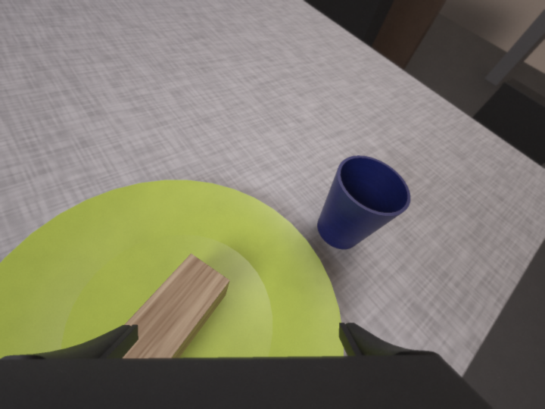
1. Check if the block @ (177, 310) is closer to camera than the plate @ (142, 247). True or false?
true
2. How far away from the viewer does the cup @ (368, 189) sit in cm? A rough figure will do.
30 centimeters
3. Check the photo: how much farther is the spot at (58, 117) than the spot at (372, 329) in cm? A rough figure will do.
6 centimeters
4. From this vantage point, how far off is the spot at (523, 152) in cm? A rough figure will do.
163 centimeters
5. how much behind the spot at (316, 321) is the spot at (252, 74)
Measure in cm. A rough figure will do.
23 centimeters
